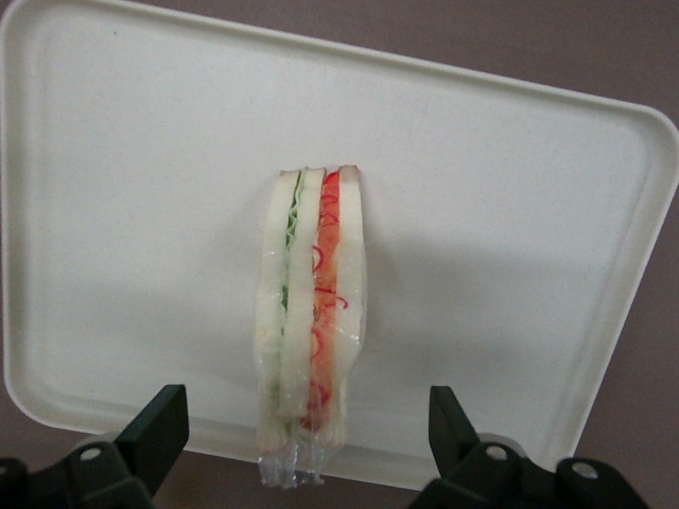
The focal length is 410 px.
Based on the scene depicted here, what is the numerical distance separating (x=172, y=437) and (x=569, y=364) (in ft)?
0.80

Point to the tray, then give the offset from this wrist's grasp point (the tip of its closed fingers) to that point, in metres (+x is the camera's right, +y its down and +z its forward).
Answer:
(477, 191), offset (0.092, -0.093, 0.079)

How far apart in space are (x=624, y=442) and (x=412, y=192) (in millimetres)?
228

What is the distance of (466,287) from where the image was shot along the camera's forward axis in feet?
0.84

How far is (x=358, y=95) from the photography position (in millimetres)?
231

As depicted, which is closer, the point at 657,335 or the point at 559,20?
the point at 559,20

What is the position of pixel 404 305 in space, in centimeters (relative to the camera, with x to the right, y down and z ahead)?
(3.9, 2.9, 26.0)

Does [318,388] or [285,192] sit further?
[285,192]

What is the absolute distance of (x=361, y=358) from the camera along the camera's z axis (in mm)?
269

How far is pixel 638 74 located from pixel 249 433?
0.32m

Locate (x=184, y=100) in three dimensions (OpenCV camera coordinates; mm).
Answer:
(-90, -91, 233)

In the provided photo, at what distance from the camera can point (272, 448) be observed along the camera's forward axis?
19.7 centimetres

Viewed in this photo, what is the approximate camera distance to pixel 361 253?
0.678 ft

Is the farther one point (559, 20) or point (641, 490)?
point (641, 490)

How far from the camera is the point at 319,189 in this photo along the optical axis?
22.5 centimetres

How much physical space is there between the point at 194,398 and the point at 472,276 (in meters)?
0.20

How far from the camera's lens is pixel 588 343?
0.862 feet

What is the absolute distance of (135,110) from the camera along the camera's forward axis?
0.23 metres
